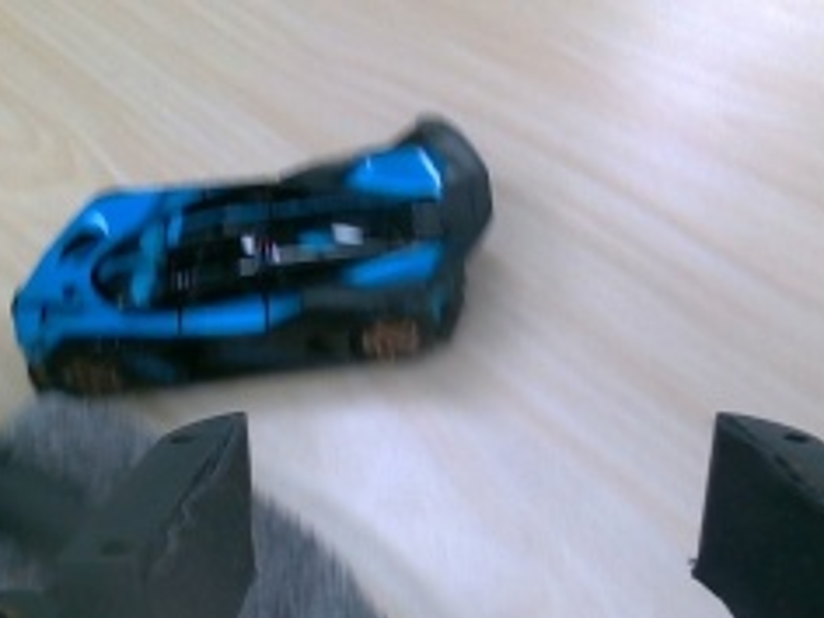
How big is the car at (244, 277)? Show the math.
True span ~ 14.7 cm
Endpoints: (14, 332), (490, 219)
Span in the image = sqrt((490 - 14)**2 + (332 - 219)**2) = 489 px
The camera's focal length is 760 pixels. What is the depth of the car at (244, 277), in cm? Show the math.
Depth = focal length * true span / span in the image = 760 * 14.7 / 489 = 22.8 cm
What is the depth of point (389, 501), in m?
0.201
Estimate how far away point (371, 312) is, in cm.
20.4
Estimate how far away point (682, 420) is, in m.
0.200
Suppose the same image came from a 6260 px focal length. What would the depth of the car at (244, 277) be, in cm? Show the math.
Depth = focal length * true span / span in the image = 6260 * 14.7 / 489 = 188.2 cm
